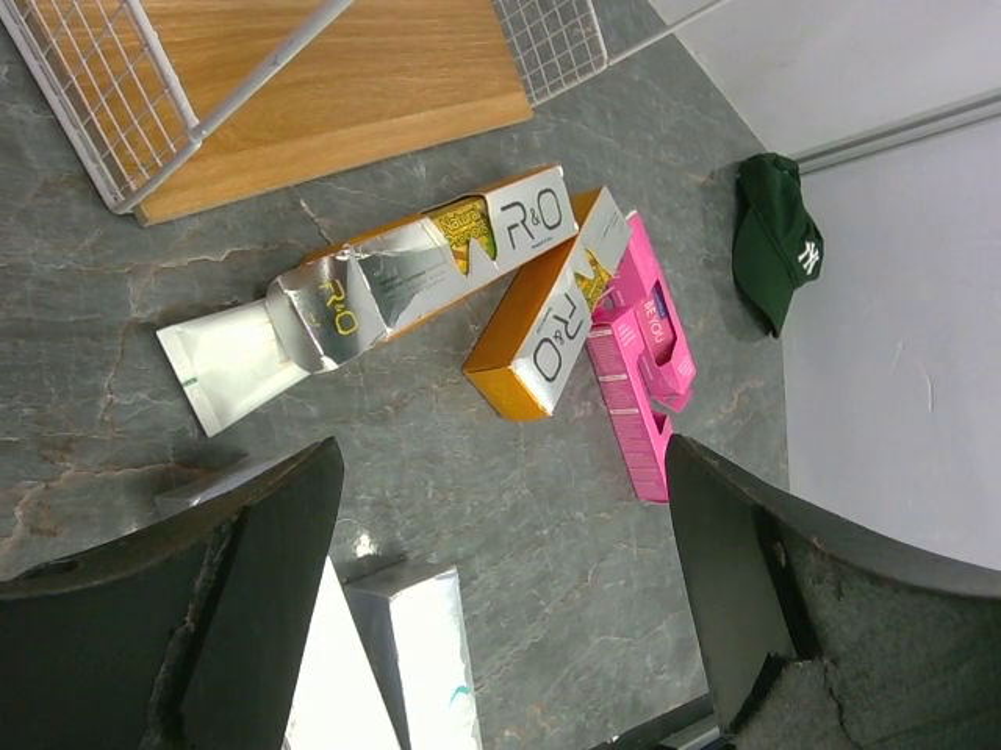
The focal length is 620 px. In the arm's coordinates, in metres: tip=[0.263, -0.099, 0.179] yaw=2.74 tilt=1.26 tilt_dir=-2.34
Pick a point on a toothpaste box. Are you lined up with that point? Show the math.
Toothpaste box: pixel (360, 292)
Where the gripper would land if lowered vertically: (210, 478)
Gap right in the picture ≈ 0.042 m
Gap up in the picture ≈ 0.084 m
Picture right, in the arm's axes = (cos(yaw), sin(yaw)) = (cos(2.74), sin(2.74)) = (-0.920, 0.391)
Picture up, in the arm's axes = (-sin(yaw), cos(yaw)) = (-0.391, -0.920)
Move = gap right · picture right + gap up · picture up = 0.042 · (-0.920, 0.391) + 0.084 · (-0.391, -0.920) = (-0.071, -0.061) m
Goal = tip + move = (0.263, -0.099) + (-0.071, -0.061) = (0.192, -0.160) m
Distance to move = √((-0.071)² + (-0.061)²) = 0.094 m
Lined up (within 0.02 m)? 0.094 ≥ 0.02, so no
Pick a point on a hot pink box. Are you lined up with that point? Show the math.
Hot pink box: pixel (617, 347)
Where the gripper would land if lowered vertically: (210, 478)
Gap right in the picture ≈ 0.280 m
Gap up in the picture ≈ 0.107 m
Picture right, in the arm's axes = (cos(yaw), sin(yaw)) = (cos(2.74), sin(2.74)) = (-0.920, 0.391)
Picture up, in the arm's axes = (-sin(yaw), cos(yaw)) = (-0.391, -0.920)
Move = gap right · picture right + gap up · picture up = 0.280 · (-0.920, 0.391) + 0.107 · (-0.391, -0.920) = (-0.299, 0.011) m
Goal = tip + move = (0.263, -0.099) + (-0.299, 0.011) = (-0.036, -0.088) m
Distance to move = √((-0.299)² + 0.011²) = 0.299 m
Lined up (within 0.02 m)? 0.299 ≥ 0.02, so no
